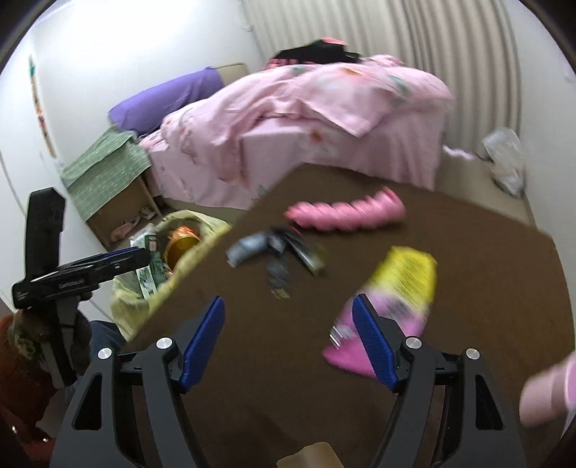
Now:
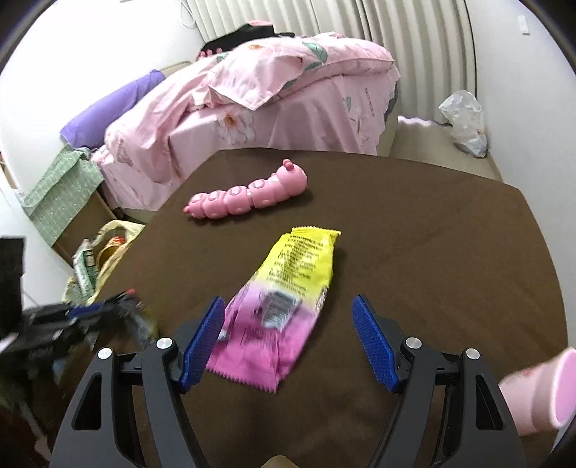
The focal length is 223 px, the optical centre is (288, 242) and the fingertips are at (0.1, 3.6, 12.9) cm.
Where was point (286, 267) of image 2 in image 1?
[404, 283]
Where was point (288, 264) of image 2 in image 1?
[406, 281]
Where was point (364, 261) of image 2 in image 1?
[450, 285]
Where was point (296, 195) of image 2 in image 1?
[395, 222]
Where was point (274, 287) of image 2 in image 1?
[398, 298]
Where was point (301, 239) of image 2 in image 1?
[413, 262]
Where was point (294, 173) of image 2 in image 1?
[395, 202]
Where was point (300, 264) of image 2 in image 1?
[414, 282]
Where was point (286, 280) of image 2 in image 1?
[406, 294]
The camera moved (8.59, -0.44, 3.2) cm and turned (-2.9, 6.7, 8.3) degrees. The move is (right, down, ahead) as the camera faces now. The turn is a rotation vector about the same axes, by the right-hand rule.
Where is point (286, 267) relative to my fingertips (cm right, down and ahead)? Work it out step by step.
Match in image 1: (404, 283)
Lens distortion: too large to triangulate
Estimated depth ≈ 15.3 cm
Right of the camera = (x - centre x) * depth / focal length = (286 - 288) * 15.3 / 223 = -0.1 cm
Down from the camera = (y - centre y) * depth / focal length = (267 - 242) * 15.3 / 223 = 1.7 cm
From the fingertips = (right, down, depth) - fingertips = (-0.1, 1.7, 15.3) - (0.1, 3.6, 12.9) = (-0.2, -1.9, 2.4) cm
Between the fingers? no
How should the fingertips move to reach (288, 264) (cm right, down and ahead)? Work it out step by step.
Match in image 1: (406, 281)
Lens distortion: too large to triangulate
Estimated depth ≈ 15.5 cm
Right of the camera = (x - centre x) * depth / focal length = (288 - 288) * 15.5 / 223 = 0.0 cm
Down from the camera = (y - centre y) * depth / focal length = (264 - 242) * 15.5 / 223 = 1.5 cm
From the fingertips = (right, down, depth) - fingertips = (0.0, 1.5, 15.5) - (0.1, 3.6, 12.9) = (-0.1, -2.1, 2.6) cm
Between the fingers? no
